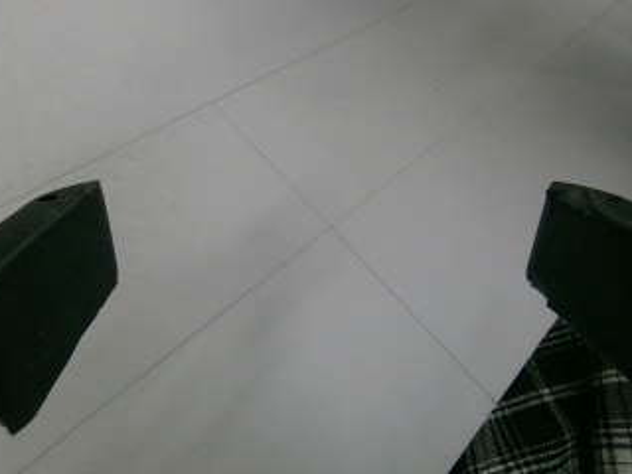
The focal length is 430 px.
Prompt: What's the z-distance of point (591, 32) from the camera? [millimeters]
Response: The camera is 357 millimeters from point (591, 32).

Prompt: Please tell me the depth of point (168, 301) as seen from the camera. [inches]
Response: Maybe 6.8 inches.

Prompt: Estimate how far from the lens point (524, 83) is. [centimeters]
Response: Point (524, 83) sits about 30.2 centimeters away.

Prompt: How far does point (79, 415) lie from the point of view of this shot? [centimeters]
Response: The camera is 14.6 centimeters from point (79, 415).

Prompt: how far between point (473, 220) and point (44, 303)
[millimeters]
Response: Roughly 213 millimeters.

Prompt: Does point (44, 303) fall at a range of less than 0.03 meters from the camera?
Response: no

